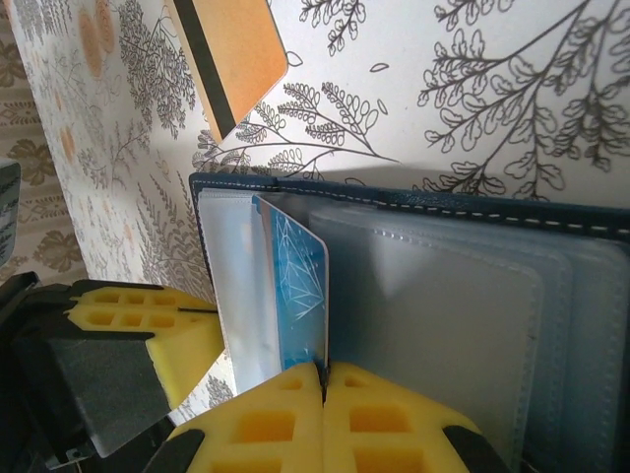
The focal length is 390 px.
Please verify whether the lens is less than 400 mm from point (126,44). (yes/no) yes
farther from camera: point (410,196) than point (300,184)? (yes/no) no
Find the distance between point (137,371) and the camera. 148 mm
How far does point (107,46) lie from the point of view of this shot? 215 mm
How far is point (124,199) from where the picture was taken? 277 mm
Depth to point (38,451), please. 151 mm
